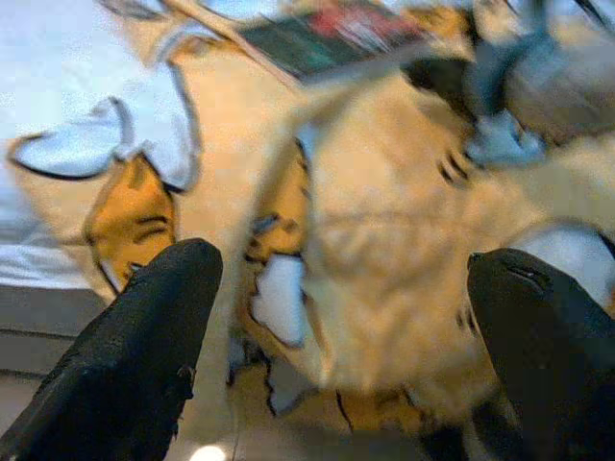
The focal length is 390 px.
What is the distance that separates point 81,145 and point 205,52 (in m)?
0.169

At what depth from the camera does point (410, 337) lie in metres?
0.377

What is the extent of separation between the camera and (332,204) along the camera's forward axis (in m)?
0.357

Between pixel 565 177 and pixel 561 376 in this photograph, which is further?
pixel 565 177

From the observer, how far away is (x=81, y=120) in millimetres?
416

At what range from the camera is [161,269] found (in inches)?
3.04

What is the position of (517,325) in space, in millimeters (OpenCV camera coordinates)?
(43, 19, 81)

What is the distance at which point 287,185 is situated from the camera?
13.75 inches

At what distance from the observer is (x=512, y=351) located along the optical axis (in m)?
0.081

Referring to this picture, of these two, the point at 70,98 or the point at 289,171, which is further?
the point at 70,98

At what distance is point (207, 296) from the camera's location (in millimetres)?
91

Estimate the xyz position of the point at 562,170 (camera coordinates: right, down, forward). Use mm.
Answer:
(228, -55, 351)

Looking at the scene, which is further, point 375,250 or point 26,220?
point 26,220

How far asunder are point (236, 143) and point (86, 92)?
268 mm

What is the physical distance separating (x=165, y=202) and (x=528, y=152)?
33.8cm

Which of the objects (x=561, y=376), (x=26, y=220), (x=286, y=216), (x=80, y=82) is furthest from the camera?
(x=80, y=82)

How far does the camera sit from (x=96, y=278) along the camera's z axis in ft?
1.301

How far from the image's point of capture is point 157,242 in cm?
36.8

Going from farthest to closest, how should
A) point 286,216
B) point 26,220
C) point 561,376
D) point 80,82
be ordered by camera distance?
point 80,82, point 26,220, point 286,216, point 561,376

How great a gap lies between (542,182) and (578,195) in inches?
1.23

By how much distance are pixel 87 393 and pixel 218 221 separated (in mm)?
282

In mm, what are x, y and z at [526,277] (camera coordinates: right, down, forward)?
(45, 9, 81)

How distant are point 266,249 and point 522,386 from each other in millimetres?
280
